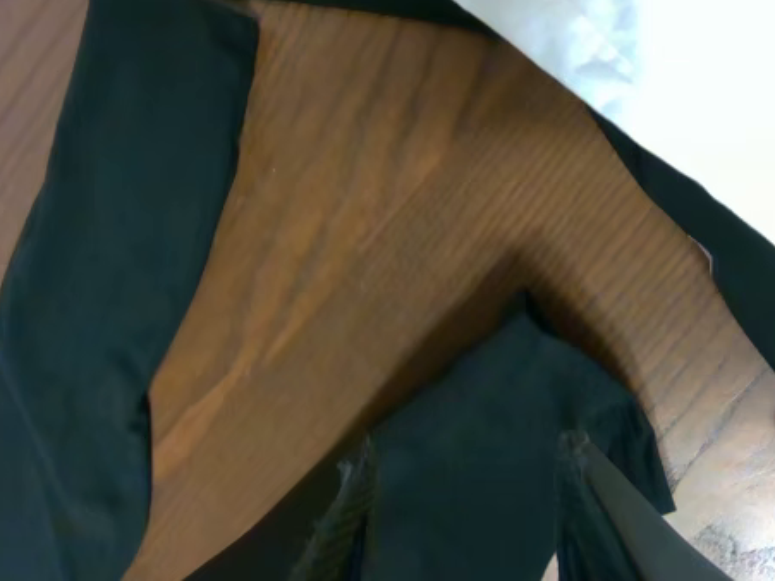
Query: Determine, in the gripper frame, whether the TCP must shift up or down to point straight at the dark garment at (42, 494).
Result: down
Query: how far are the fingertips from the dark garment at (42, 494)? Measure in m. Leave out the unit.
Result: 0.345
